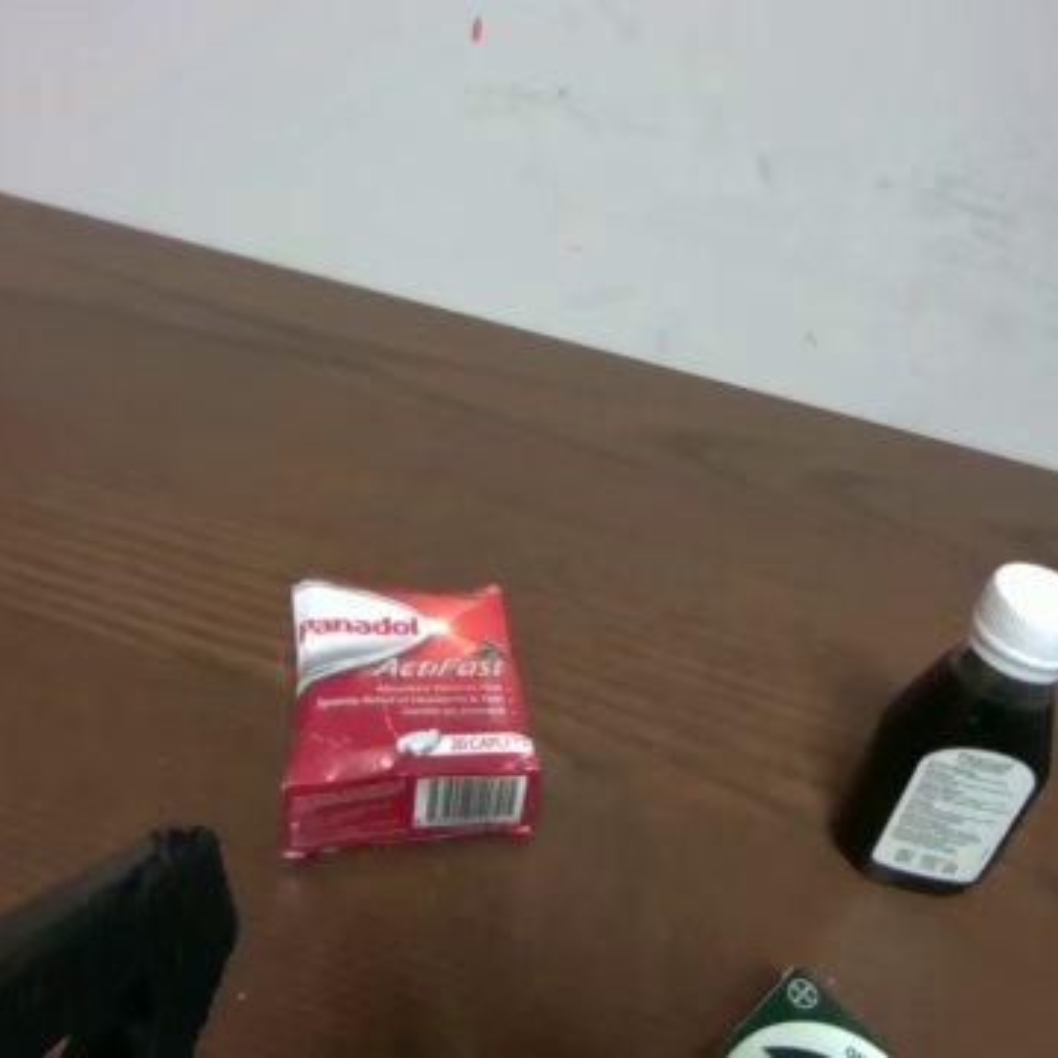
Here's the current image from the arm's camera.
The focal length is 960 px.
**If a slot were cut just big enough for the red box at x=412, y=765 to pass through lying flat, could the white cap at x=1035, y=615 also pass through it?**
yes

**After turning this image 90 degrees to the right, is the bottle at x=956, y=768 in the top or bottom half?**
bottom

